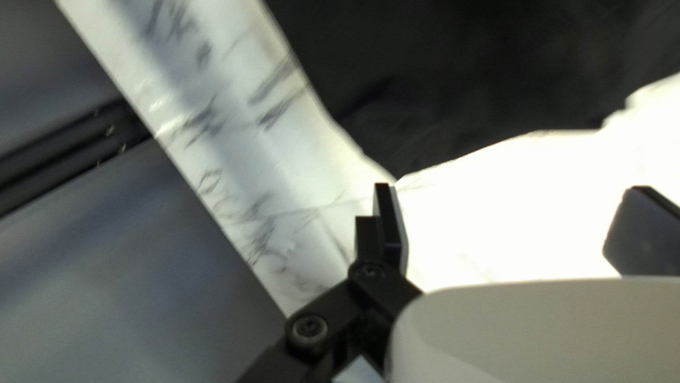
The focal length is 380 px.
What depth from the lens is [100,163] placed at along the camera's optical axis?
416 millimetres

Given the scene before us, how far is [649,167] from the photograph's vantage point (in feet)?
0.751

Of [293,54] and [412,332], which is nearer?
[412,332]

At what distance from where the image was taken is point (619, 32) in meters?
0.186

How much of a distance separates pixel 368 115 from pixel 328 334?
19.2 centimetres

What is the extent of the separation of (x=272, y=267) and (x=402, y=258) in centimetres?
38.2

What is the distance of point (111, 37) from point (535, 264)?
43.3cm

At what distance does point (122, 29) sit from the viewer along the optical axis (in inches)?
14.29

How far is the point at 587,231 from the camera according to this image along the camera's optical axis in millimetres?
269

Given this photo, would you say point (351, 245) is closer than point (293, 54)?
No

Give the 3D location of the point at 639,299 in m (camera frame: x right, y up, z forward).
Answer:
(0.060, -0.019, 0.078)

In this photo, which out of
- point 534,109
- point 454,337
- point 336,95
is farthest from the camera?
point 336,95

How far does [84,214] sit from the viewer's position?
1.297 ft

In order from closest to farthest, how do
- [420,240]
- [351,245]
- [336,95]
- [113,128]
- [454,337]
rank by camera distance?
[454,337] < [336,95] < [420,240] < [351,245] < [113,128]

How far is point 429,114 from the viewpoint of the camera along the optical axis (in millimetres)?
249

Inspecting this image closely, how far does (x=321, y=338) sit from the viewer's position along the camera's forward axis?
0.307 feet

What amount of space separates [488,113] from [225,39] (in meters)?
0.215

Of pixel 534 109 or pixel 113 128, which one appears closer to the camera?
pixel 534 109

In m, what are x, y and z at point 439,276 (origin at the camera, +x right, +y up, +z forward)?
(0.089, -0.067, 0.358)

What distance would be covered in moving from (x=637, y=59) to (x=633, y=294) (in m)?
0.163

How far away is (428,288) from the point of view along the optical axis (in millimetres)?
375

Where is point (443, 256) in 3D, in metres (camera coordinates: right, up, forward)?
(0.089, -0.047, 0.341)

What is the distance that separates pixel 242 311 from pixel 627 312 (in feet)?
1.590
